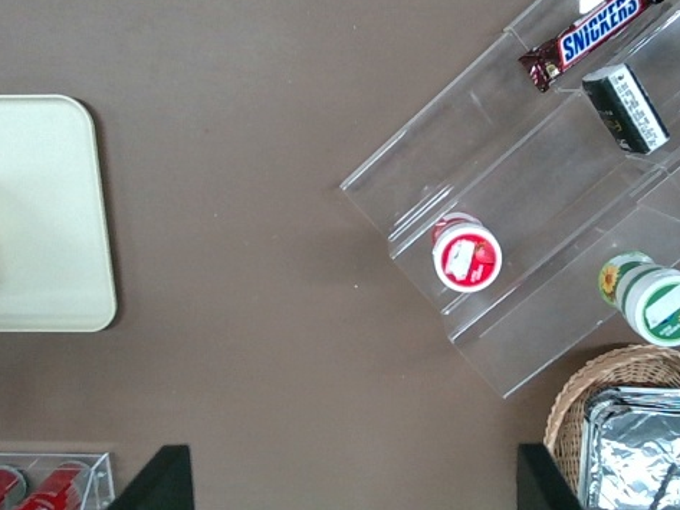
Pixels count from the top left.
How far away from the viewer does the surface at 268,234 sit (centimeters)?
About 61.8 centimeters.
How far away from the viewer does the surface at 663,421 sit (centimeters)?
About 54.8 centimeters.
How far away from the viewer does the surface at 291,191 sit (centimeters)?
About 60.5 centimeters.
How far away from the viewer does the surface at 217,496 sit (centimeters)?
About 71.0 centimeters.
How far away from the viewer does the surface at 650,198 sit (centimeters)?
About 53.8 centimeters.
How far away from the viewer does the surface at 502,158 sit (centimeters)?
About 56.4 centimeters.
